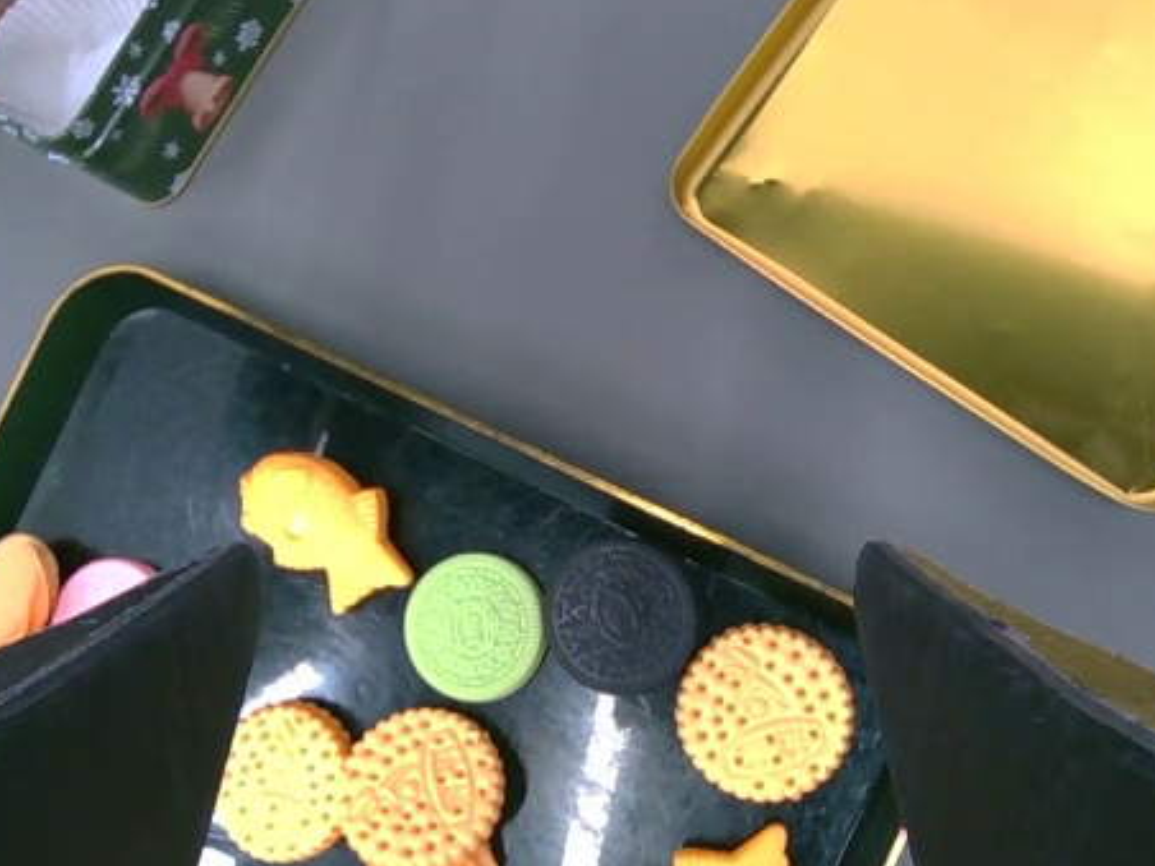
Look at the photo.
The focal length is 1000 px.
If you stood beside the camera facing the same way as the lens, which side is the white paper cup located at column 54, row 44 on, left or right?
left
If I crop a thin strip at a time from the right side, which of the orange cookie located at column 765, row 701 or the white paper cup stays in the picture longer?
the white paper cup
Moving the orange cookie located at column 765, row 701 the greatest distance sideways to touch a side border, which border, right or left, would it touch?
left
